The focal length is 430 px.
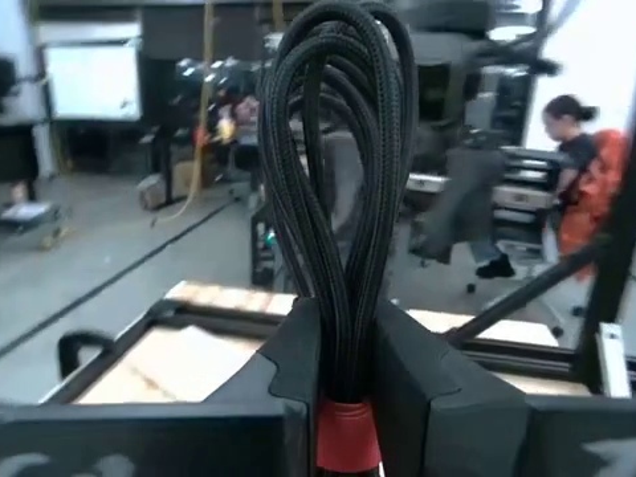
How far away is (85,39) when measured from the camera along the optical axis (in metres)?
4.586

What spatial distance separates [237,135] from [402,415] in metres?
4.230

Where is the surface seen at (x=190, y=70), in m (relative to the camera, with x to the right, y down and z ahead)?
(-1.382, -1.807, 4.561)

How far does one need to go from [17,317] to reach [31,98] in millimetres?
2643

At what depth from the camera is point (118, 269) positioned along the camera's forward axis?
2.956 m

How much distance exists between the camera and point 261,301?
34.24 inches

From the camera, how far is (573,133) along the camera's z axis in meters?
2.360

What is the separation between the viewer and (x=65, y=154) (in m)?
4.899

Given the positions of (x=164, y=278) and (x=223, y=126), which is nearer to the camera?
(x=164, y=278)

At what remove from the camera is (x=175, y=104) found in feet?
14.200

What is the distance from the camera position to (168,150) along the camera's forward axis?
4.477 m

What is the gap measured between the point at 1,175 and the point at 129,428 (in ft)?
14.308

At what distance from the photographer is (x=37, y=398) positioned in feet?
5.602

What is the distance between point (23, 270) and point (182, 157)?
6.856 ft

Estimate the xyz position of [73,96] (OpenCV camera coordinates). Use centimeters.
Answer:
(-269.5, -157.1, 457.9)

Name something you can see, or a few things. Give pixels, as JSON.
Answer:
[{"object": "black bundled USB-C cable", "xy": [341, 172]}, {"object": "red tie", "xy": [347, 431]}]

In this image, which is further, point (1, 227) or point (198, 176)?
point (198, 176)

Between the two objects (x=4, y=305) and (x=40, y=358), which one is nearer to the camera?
(x=40, y=358)
